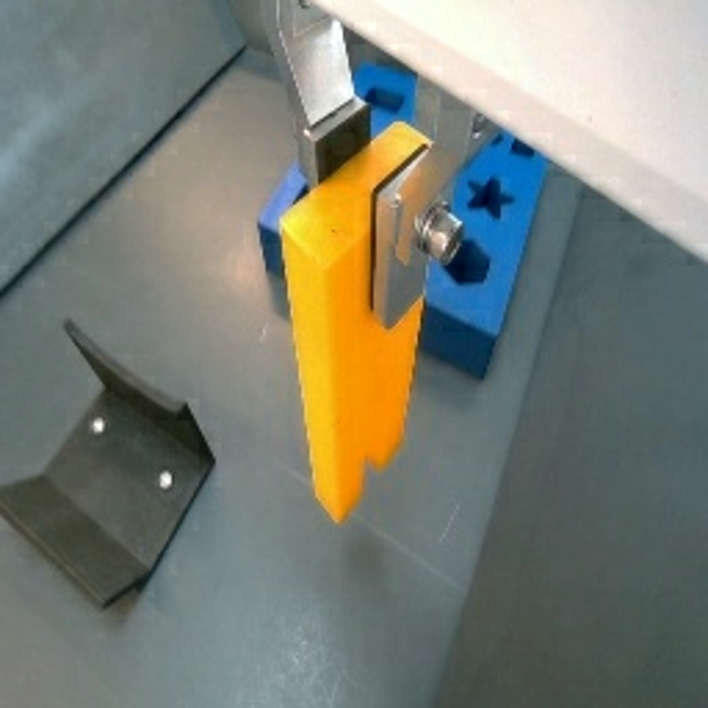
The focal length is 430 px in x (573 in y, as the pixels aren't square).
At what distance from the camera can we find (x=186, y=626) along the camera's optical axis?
0.30m

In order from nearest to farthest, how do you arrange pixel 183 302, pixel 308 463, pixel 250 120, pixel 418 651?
pixel 418 651
pixel 308 463
pixel 183 302
pixel 250 120

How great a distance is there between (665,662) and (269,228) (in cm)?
35.5

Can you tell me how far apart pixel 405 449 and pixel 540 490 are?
0.341 ft

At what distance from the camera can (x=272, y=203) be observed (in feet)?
1.35

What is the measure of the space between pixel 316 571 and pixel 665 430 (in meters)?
0.24

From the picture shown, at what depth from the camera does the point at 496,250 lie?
0.38 m

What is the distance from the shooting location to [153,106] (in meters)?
0.54

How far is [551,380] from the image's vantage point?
35.1 centimetres

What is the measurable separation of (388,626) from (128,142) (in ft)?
1.62

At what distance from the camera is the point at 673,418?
258 mm

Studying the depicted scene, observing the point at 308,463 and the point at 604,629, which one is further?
the point at 308,463

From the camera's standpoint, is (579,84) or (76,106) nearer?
(579,84)

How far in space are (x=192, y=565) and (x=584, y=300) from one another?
14.24 inches

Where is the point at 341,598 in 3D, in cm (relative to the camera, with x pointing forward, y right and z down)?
(30.8, -0.3, 13.2)

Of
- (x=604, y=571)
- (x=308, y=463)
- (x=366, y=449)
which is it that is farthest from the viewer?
(x=308, y=463)

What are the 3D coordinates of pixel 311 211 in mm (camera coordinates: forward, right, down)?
(136, -11, -34)

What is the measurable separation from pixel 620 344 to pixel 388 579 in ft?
0.71

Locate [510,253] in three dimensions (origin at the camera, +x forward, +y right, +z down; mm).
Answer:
(375, 143, -66)

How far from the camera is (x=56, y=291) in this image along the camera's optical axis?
1.443ft

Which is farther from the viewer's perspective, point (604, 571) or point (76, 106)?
point (76, 106)

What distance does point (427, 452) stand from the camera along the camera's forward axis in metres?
0.35

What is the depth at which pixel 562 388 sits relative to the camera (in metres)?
0.34
